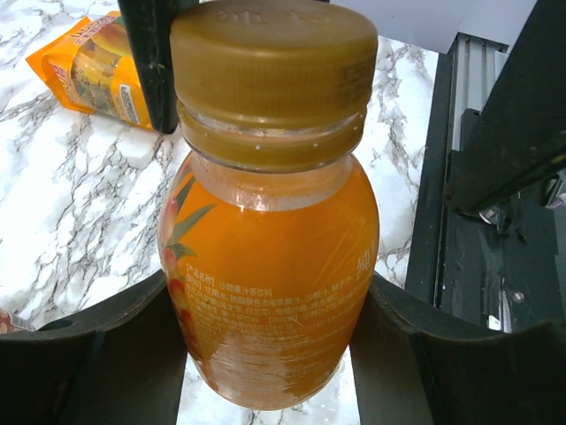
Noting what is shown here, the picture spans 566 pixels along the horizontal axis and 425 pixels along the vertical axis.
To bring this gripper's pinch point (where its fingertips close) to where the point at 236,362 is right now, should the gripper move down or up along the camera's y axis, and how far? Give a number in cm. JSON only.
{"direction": "down", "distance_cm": 2.1}

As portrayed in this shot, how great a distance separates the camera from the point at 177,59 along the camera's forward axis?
0.06m

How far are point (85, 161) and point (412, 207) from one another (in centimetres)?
37.3

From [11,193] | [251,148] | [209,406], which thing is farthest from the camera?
[11,193]

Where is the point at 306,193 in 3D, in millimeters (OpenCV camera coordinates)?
(4, -5, 71)

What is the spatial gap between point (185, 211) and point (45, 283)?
0.30 m

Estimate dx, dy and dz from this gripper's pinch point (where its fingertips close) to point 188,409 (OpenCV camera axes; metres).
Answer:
(-0.068, 0.130, 0.116)

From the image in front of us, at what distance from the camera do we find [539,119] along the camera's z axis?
3.35 inches

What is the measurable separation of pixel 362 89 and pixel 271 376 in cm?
8.0

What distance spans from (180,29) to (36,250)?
1.137ft

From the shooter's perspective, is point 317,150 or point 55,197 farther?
point 55,197

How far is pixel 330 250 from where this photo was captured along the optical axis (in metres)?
0.08

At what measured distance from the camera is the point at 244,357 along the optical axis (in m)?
0.09

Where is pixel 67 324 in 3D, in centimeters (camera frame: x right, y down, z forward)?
(-4.8, 2.4, 7.6)

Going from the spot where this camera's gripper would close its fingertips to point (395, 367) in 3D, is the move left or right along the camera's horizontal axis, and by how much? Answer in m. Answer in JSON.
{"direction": "right", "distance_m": 0.031}

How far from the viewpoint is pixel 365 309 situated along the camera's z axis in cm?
10.4

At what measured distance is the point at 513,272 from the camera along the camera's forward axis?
1.188 ft

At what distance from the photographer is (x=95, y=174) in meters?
0.37

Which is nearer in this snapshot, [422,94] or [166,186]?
[166,186]

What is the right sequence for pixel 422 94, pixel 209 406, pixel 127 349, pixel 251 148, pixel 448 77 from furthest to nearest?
1. pixel 448 77
2. pixel 422 94
3. pixel 209 406
4. pixel 127 349
5. pixel 251 148

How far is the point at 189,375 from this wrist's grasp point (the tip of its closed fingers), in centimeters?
18.3

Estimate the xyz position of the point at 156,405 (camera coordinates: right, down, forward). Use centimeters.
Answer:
(-3.7, 5.5, 9.9)

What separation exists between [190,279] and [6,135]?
0.44 metres

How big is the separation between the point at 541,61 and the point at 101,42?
0.42 metres

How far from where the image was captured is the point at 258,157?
6.1 cm

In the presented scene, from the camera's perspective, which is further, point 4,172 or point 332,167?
point 4,172

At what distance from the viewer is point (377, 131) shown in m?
0.46
